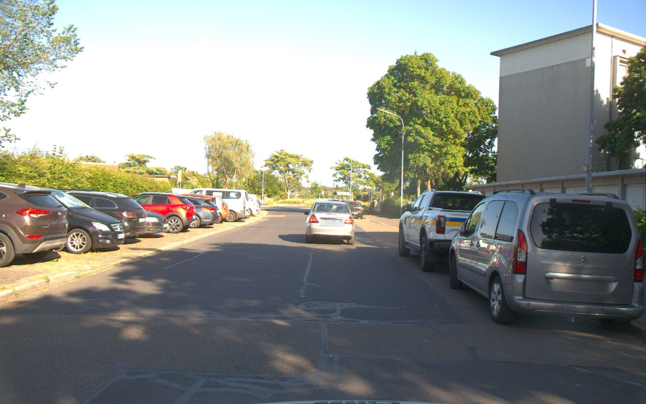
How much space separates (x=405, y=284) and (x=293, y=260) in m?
4.12

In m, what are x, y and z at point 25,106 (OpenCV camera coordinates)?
(-9.60, -2.77, 17.20)

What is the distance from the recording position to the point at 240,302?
820 centimetres

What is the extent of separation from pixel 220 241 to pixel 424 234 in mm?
8326

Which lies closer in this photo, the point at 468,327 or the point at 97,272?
the point at 468,327

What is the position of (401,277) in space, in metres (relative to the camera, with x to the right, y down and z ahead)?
(1.54, 1.57, 11.43)

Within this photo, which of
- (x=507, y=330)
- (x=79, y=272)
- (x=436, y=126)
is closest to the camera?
(x=507, y=330)

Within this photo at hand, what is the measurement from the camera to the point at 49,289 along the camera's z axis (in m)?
9.30

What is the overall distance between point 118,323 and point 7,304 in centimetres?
251

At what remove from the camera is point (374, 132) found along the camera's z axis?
5097 cm

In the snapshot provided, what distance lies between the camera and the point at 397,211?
48947mm

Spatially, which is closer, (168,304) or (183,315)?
(183,315)

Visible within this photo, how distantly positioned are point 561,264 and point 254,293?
475cm

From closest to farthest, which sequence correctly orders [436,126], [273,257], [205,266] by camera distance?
[205,266]
[273,257]
[436,126]

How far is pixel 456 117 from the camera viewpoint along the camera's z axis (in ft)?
161

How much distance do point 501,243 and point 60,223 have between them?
933 centimetres

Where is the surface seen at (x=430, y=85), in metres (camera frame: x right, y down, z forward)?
(9.83, -10.40, 52.31)

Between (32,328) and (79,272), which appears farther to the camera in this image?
(79,272)

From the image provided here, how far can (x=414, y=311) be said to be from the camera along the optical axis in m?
8.09

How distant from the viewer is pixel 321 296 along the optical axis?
893cm

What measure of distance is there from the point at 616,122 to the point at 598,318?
42.9 meters

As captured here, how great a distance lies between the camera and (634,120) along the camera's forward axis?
4138cm

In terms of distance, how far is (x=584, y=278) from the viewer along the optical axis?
22.4ft
